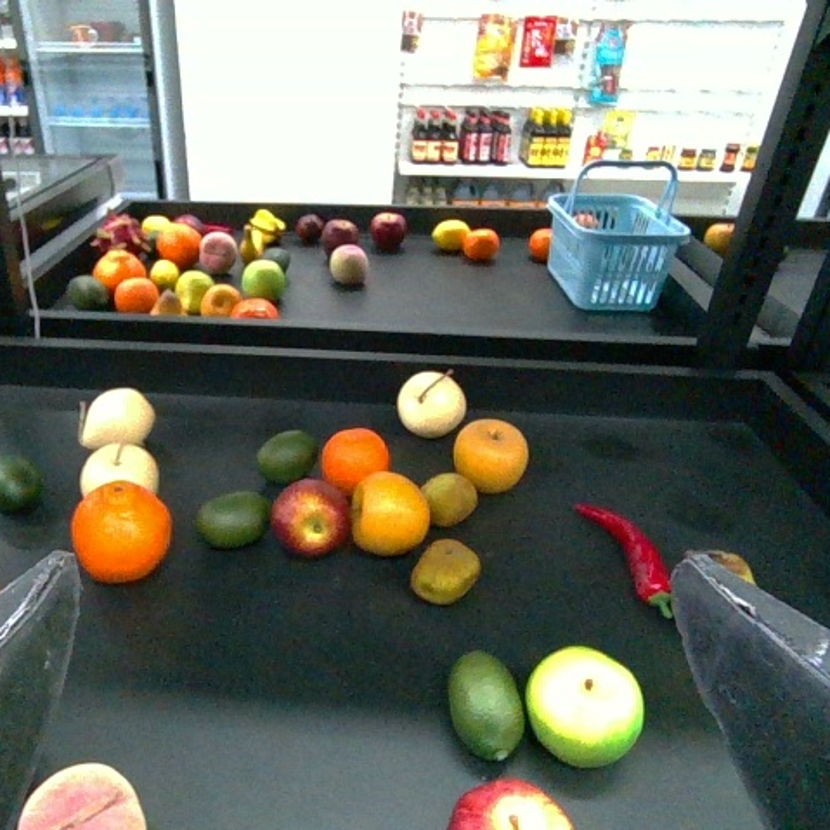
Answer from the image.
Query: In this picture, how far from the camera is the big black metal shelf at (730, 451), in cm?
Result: 89.1
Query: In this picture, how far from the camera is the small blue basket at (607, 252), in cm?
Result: 130.7
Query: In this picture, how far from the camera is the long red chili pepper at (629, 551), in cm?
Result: 70.3
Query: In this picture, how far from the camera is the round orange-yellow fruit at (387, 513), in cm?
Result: 68.7
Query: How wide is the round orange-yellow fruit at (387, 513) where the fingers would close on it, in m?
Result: 0.081
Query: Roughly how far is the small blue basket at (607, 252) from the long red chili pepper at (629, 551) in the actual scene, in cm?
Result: 79.5
